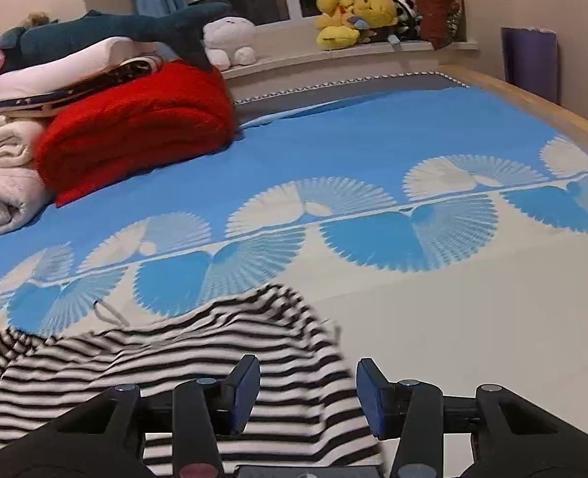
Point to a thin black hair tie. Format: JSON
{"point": null}
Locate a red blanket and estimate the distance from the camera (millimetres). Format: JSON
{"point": [139, 129], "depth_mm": 854}
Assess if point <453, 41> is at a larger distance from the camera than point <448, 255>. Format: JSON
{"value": true}
